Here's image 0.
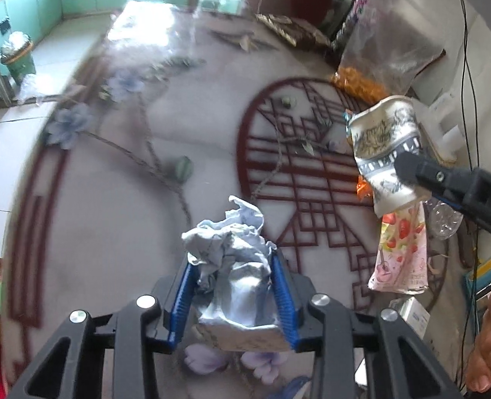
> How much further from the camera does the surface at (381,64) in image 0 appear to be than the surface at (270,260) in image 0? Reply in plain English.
The gap is 239 mm.
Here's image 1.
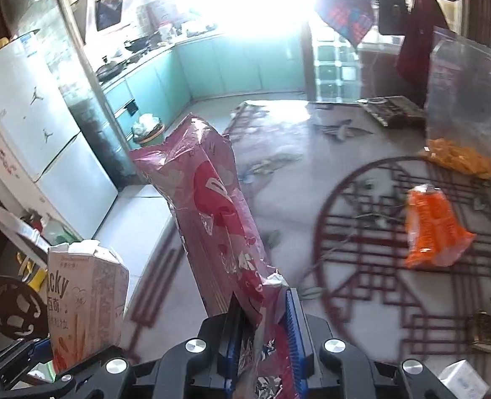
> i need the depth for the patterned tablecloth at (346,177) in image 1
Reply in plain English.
That's 408 mm.
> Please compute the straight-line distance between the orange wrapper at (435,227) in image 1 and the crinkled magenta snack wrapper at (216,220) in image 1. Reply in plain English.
~299 mm
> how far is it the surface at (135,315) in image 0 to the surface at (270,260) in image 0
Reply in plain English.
It comes to 64 mm.
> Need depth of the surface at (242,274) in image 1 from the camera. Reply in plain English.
Its depth is about 93 mm.
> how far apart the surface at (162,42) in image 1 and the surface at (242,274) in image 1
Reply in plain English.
approx 3031 mm
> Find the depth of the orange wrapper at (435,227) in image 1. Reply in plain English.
262 mm.
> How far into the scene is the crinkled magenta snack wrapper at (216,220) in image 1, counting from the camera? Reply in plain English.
100 mm.
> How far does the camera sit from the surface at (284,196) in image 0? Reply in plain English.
Close to 241 mm.
